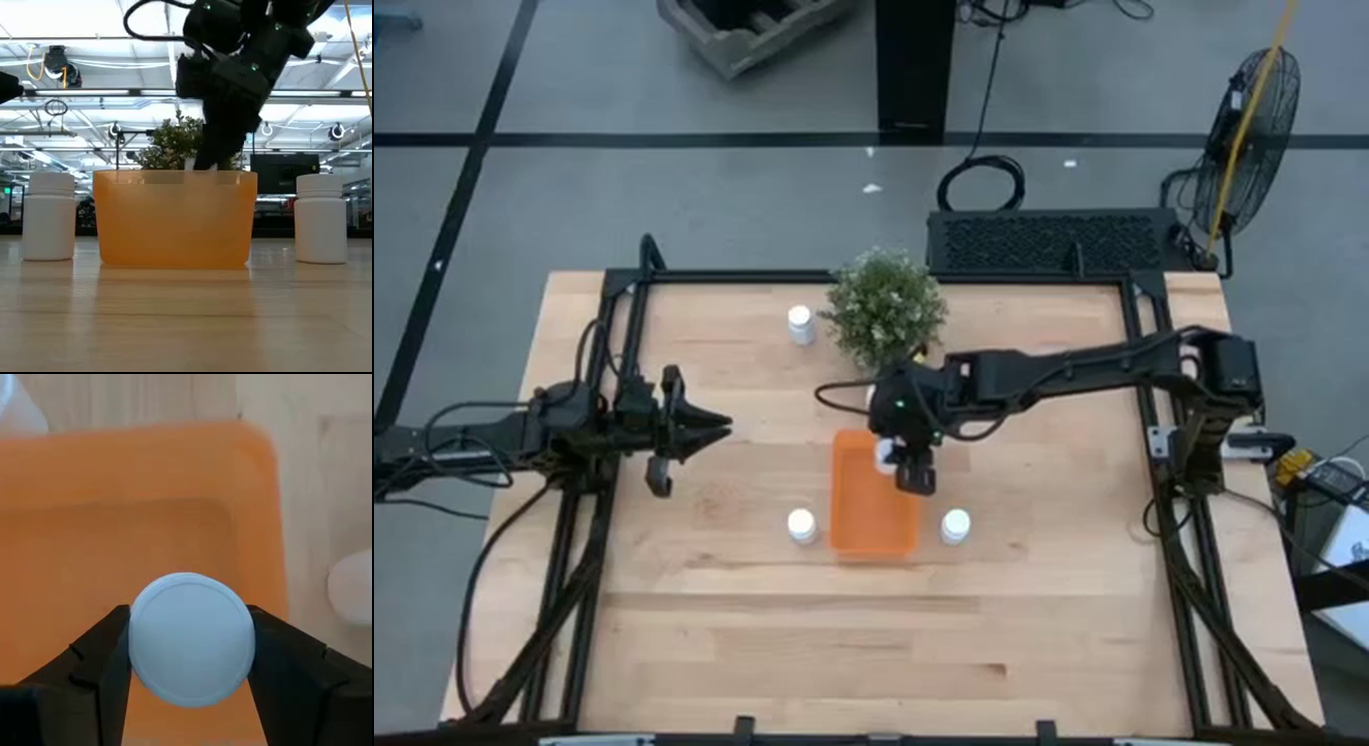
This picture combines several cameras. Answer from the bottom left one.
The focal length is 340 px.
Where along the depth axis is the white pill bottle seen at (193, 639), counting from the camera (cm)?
approx. 9.6 cm
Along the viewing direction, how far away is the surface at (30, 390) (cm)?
approx. 21.8 cm
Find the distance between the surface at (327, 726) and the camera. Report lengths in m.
approx. 0.062 m
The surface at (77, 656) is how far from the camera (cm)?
approx. 6.8 cm
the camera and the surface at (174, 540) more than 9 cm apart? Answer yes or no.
yes
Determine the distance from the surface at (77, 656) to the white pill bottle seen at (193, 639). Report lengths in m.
approx. 0.038 m
